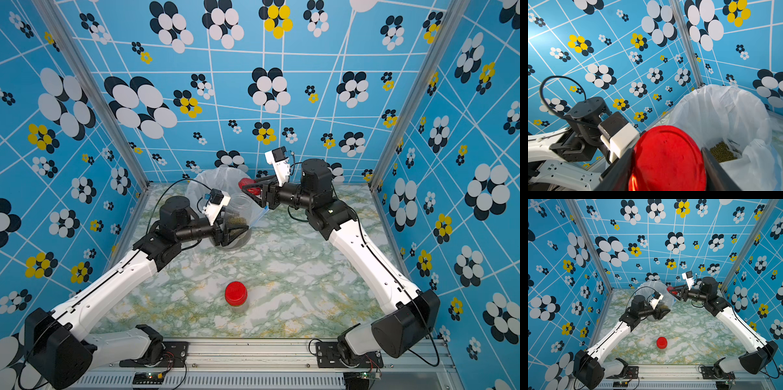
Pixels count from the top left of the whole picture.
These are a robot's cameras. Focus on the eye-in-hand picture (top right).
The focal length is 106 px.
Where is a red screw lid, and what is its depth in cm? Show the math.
Location: (668, 158)
Edges: (633, 158), (702, 158)
Size in the image = 702 − 633 = 69 px
Physical size ≈ 5.0 cm
Distance = focal length × physical size ÷ size in the image = 106 × 5.0 ÷ 69 = 7.7 cm
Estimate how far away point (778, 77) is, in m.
0.397
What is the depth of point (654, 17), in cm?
58.7
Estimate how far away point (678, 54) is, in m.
0.712
